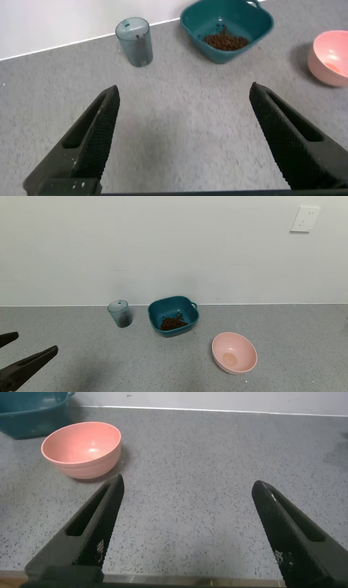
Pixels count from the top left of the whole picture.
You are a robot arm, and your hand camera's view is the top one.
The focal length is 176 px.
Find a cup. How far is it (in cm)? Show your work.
Location: (134, 41)
Endpoints: (127, 18), (148, 64)
Size in the image = √((148 - 127)² + (64 - 18)²) = 51 px
True size ≈ 12.8 cm
Depth = focal length · true size / size in the image = 176 · 12.8 / 51 = 44.2 cm
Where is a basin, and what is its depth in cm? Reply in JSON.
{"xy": [261, 22], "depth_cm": 47.4}
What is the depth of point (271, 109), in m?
0.098
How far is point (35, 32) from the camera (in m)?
0.514
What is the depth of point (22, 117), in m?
0.450
